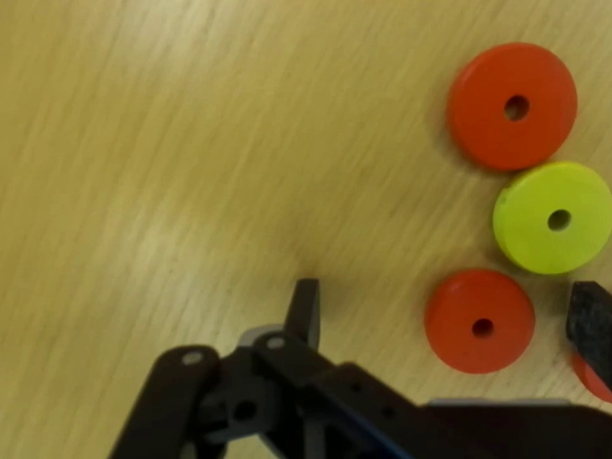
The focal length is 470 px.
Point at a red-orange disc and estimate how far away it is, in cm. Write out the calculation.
Location: (479, 317)
Edges: (424, 321), (534, 321)
Apparent span = 534 - 424 = 110 px
True span ≈ 3.7 cm
Distance = focal length * true span / apparent span = 470 * 3.7 / 110 = 15.8 cm
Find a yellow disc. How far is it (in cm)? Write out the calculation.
Location: (552, 215)
Edges: (500, 245), (609, 191)
Apparent span = sqrt((609 - 500)^2 + (245 - 191)^2) = 122 px
True span ≈ 3.6 cm
Distance = focal length * true span / apparent span = 470 * 3.6 / 122 = 13.9 cm
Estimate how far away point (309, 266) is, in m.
0.16
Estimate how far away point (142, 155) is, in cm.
14.6
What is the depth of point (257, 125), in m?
0.14
